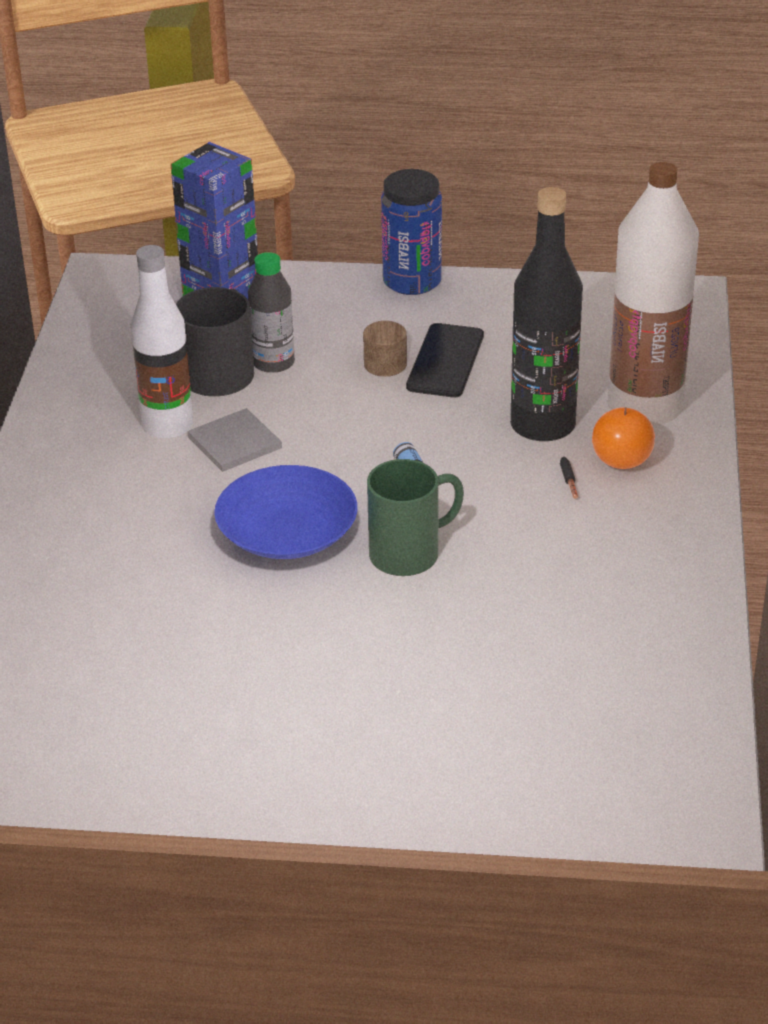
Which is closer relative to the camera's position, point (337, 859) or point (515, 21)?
point (337, 859)

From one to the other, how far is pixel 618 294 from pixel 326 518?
413mm

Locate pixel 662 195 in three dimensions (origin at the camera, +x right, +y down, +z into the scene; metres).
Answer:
(0.300, -0.341, 2.215)

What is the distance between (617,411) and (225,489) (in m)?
0.444

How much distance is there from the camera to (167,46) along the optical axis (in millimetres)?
3811

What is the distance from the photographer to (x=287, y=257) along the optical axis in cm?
361.8

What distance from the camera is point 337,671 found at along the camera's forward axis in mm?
2060

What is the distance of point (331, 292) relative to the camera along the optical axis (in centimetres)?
260.5

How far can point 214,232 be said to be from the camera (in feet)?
8.099

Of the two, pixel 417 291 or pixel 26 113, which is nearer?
pixel 417 291

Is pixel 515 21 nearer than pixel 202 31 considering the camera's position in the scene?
No

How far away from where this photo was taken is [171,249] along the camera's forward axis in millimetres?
4089

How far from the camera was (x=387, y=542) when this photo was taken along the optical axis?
2149 millimetres

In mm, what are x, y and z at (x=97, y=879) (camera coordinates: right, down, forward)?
(-244, 314, 1755)

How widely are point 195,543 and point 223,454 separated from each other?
14.7 centimetres

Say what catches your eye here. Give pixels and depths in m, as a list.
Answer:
- bottle (653, 301): 2.267 m
- box (215, 219): 2.455 m

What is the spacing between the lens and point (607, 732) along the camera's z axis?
1987mm

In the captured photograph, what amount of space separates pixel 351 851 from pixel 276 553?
1.635 ft
